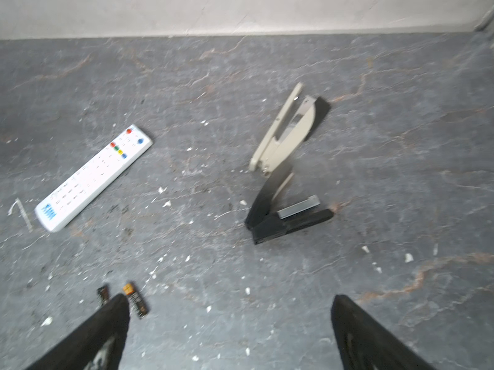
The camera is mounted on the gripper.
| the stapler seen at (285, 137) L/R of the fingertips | right |
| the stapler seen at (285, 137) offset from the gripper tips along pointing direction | 22.8 cm |
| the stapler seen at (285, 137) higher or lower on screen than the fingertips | higher |
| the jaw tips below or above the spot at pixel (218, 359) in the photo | above |
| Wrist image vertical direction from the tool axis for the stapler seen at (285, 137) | up |
